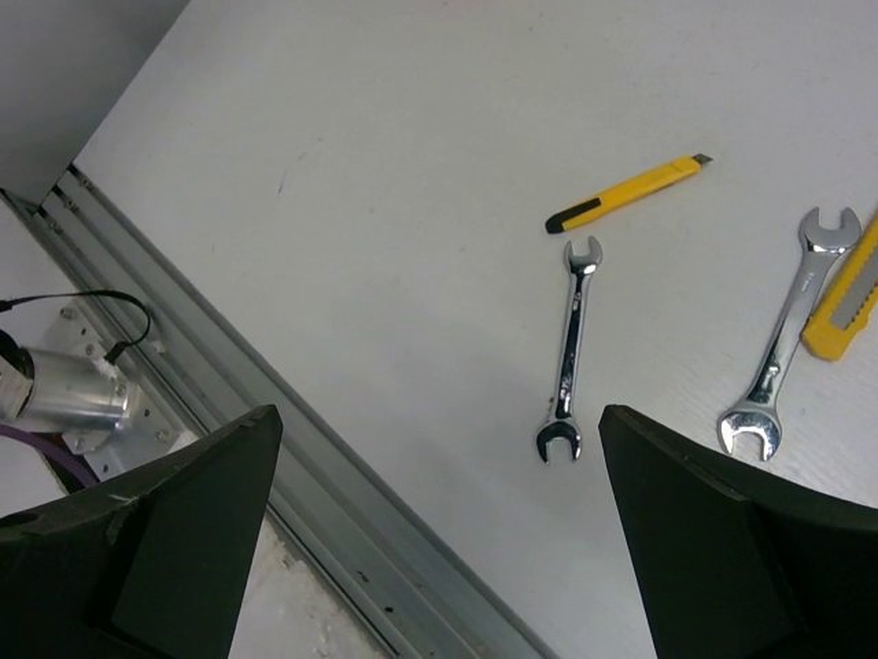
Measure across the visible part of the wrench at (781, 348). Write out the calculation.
Physical size: about 13.0 cm
Edge pixels: (749, 433), (827, 229)
Size in pixels = sqrt((827 - 749)^2 + (433 - 229)^2) = 218 px
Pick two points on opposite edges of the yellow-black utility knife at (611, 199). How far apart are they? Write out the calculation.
Physical size: about 11.2 cm
Edge pixels: (546, 229), (706, 156)
Size in pixels = sqrt((706 - 546)^2 + (229 - 156)^2) = 176 px
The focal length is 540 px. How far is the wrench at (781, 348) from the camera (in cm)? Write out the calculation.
Depth = focal length * physical size / size in pixels = 540 * 13.0 / 218 = 32.2 cm
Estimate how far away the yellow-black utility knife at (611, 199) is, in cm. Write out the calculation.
Depth = focal length * physical size / size in pixels = 540 * 11.2 / 176 = 34.4 cm
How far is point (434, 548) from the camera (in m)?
0.361
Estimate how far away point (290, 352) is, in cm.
42.8
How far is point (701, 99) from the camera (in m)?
0.363
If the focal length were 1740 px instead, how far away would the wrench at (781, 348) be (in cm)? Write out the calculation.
Depth = focal length * physical size / size in pixels = 1740 * 13.0 / 218 = 103.8 cm
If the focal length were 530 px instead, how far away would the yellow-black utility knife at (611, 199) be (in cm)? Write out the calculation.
Depth = focal length * physical size / size in pixels = 530 * 11.2 / 176 = 33.7 cm
